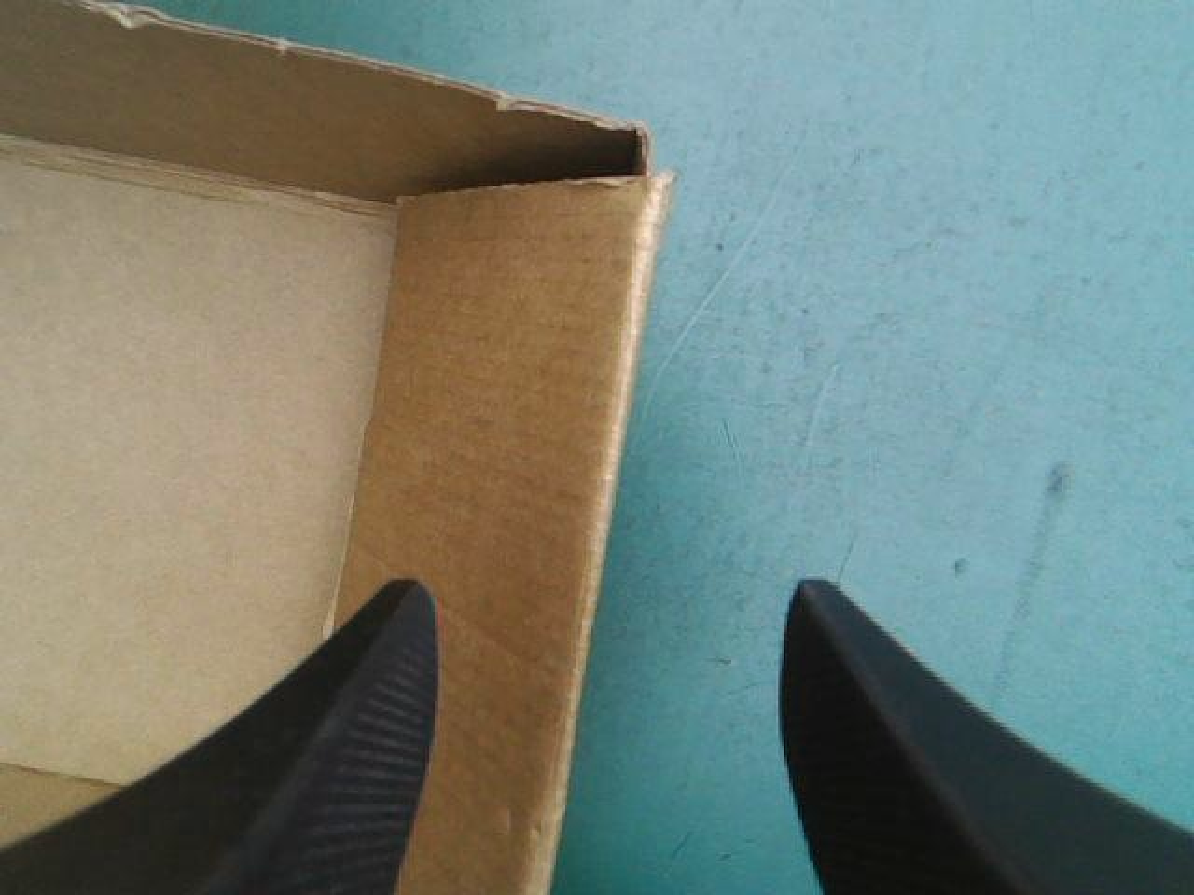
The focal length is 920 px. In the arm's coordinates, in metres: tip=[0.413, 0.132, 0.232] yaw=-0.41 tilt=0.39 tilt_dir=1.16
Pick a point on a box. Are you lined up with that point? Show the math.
Box: pixel (325, 293)
Spot straight below the gripper: (602, 599)
Error right in the picture ≈ -0.076 m
Error up in the picture ≈ 0.064 m
Picture right, in the arm's axes = (cos(yaw), sin(yaw)) = (cos(-0.41), sin(-0.41)) = (0.917, -0.399)
Picture up, in the arm's axes = (-sin(yaw), cos(yaw)) = (0.399, 0.917)
Move = error right · picture right + error up · picture up = -0.076 · (0.917, -0.399) + 0.064 · (0.399, 0.917) = (-0.044, 0.089) m
New position = tip + move = (0.413, 0.132) + (-0.044, 0.089) = (0.369, 0.221) m
Distance to move = √((-0.044)² + 0.089²) = 0.099 m
Lined up (within 0.02 m)? 0.099 ≥ 0.02, so no
